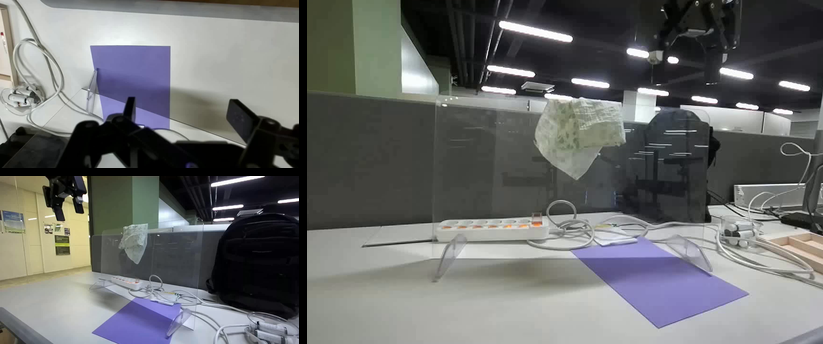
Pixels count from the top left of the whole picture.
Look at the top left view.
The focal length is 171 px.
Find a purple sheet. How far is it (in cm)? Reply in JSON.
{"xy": [135, 59], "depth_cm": 55.1}
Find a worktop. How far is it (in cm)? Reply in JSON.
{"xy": [222, 53], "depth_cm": 50.3}
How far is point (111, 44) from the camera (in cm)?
54.0
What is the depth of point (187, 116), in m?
0.616
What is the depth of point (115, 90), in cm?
61.3
